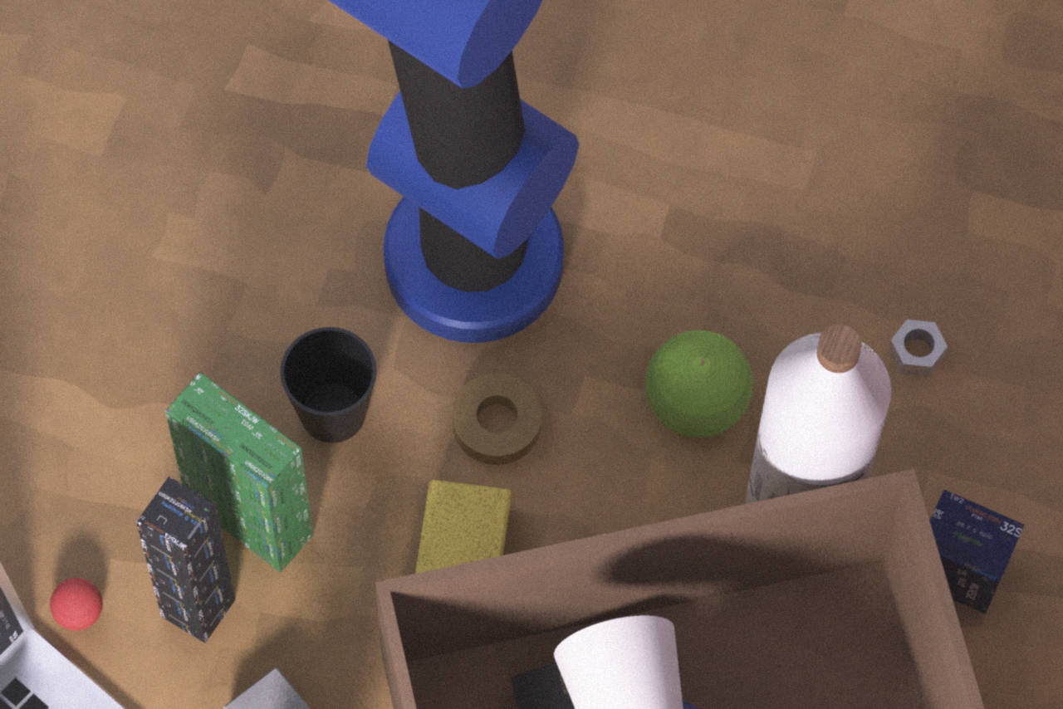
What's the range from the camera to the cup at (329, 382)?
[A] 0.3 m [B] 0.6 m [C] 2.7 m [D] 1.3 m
C
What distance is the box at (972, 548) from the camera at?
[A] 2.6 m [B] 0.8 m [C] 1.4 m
A
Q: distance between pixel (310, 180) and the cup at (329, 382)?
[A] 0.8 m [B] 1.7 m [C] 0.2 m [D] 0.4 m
C
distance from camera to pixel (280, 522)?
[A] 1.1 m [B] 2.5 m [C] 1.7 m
B
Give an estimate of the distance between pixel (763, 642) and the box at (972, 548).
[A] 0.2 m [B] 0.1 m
A
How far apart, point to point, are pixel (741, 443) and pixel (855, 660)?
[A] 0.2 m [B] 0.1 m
A
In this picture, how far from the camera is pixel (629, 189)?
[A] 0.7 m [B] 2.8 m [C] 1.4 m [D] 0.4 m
B
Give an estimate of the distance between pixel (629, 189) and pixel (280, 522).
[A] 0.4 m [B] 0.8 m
A
